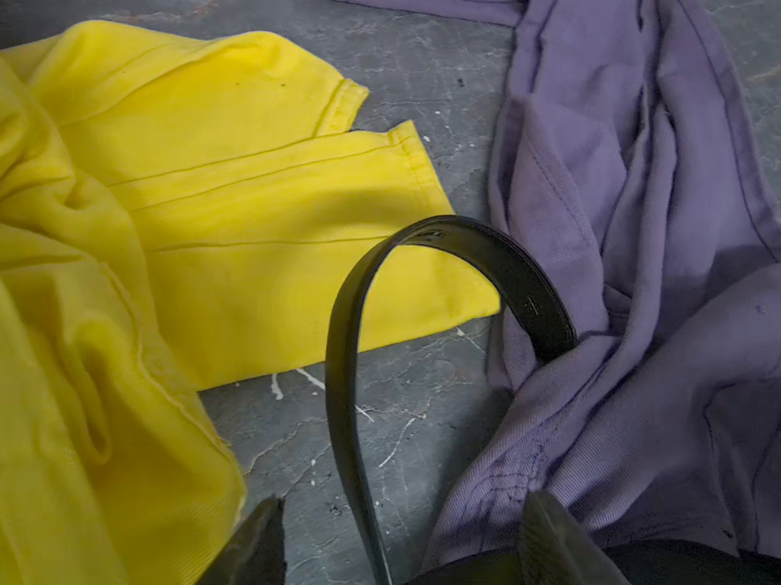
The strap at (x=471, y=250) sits 7.9 inches from the gripper's fingertips.
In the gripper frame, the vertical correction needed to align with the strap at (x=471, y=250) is 1.1 inches down.
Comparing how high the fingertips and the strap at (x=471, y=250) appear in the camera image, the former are lower.
